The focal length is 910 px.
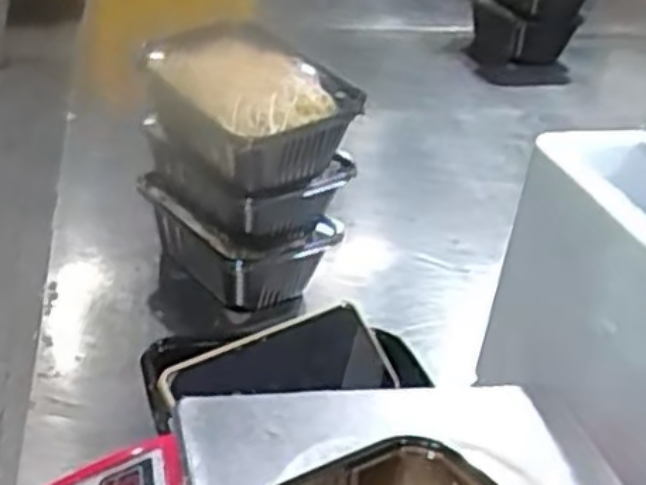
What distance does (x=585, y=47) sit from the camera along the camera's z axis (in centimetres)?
148.0

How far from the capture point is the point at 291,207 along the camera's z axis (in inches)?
29.61

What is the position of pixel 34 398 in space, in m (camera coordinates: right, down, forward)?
(-0.216, 0.116, 0.656)

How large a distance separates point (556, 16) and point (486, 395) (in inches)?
36.78

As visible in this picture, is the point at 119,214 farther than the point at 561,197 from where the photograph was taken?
Yes

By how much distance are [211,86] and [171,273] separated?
0.199 m

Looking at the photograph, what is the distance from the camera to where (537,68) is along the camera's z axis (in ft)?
4.625

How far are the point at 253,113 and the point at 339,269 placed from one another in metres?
0.258

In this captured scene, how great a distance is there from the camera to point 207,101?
28.07 inches

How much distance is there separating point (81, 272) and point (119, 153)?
272 millimetres

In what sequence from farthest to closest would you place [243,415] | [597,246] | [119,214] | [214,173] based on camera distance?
[119,214] → [214,173] → [597,246] → [243,415]

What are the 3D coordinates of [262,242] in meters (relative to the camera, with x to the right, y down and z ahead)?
(-0.051, 0.000, 0.755)

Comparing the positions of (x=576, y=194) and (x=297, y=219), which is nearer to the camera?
(x=576, y=194)

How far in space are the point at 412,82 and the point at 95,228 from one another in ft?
1.943

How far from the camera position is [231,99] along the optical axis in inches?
28.14

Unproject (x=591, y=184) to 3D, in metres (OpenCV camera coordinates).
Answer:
(0.154, -0.032, 0.573)

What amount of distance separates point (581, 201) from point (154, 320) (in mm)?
354

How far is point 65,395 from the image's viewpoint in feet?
2.183

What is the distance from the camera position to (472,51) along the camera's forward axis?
1422 millimetres

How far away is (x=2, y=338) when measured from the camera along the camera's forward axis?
6.755 ft

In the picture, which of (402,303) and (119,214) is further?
(119,214)

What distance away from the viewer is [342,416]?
1.585ft

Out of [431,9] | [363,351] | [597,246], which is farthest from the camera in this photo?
[431,9]
